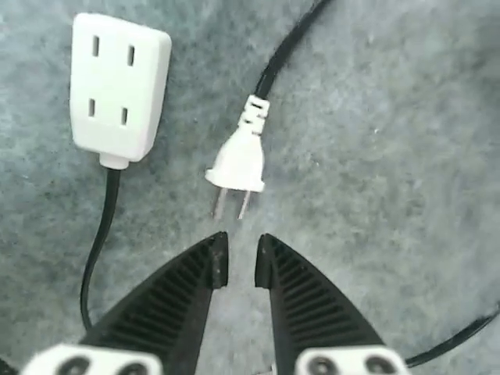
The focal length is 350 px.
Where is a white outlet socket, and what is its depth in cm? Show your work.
Pixel: (118, 82)
Endpoints: (105, 166), (124, 21)
Span in the image = √((124 - 105)² + (166 - 21)²) = 146 px
Actual span ≈ 5.7 cm
Depth = focal length · actual span / span in the image = 350 · 5.7 / 146 = 13.7 cm
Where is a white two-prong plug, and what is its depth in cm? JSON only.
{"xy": [238, 164], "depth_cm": 14.6}
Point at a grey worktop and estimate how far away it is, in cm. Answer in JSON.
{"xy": [406, 156], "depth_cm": 15.7}
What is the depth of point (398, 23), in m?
0.136
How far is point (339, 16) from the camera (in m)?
0.136
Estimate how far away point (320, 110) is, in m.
0.150
